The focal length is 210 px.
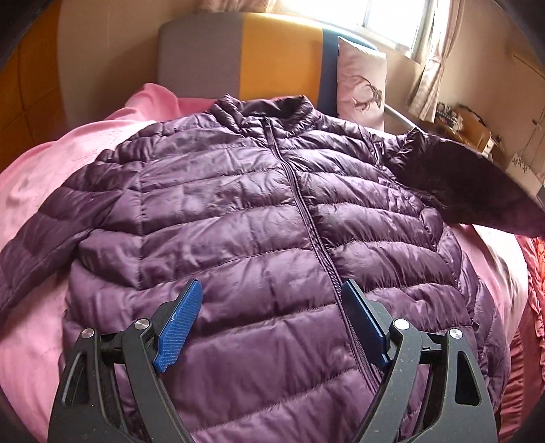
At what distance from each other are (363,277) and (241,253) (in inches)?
3.79

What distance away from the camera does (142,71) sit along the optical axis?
78.3cm

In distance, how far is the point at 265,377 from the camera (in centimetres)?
10.7

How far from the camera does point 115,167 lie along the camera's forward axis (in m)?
0.193

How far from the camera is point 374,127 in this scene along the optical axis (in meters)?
0.913

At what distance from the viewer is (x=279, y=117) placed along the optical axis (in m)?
0.344

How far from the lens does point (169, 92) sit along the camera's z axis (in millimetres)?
675

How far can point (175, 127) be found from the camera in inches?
10.15

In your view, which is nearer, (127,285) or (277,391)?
(277,391)

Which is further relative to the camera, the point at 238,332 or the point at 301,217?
the point at 301,217

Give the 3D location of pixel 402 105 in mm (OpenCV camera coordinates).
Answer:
(1047, -981, 1236)

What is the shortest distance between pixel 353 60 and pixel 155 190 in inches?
41.03

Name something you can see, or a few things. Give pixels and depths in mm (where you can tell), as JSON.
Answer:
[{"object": "purple quilted jacket", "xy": [259, 218], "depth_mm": 179}, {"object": "pink blanket", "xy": [44, 177]}]

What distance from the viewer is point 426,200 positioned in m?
0.232

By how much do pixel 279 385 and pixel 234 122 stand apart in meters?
0.322

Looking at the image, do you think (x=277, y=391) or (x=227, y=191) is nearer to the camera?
(x=277, y=391)

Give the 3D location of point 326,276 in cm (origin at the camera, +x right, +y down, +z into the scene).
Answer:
(4.1, 3.7, 15.1)

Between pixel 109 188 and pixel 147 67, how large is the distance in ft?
3.894
